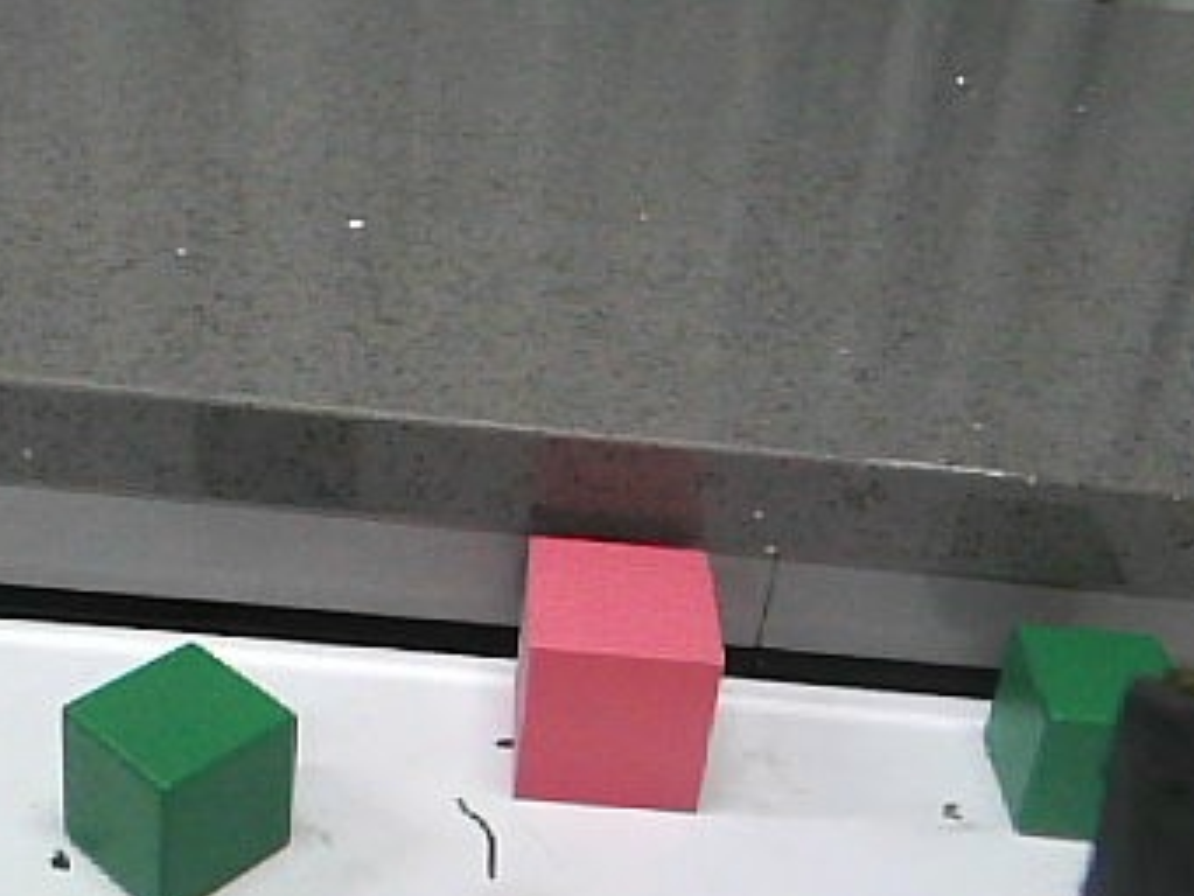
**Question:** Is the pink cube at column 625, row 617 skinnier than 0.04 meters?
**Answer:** nope

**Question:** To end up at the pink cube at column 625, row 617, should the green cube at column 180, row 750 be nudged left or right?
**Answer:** right

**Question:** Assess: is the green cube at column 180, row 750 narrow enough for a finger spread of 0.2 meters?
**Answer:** yep

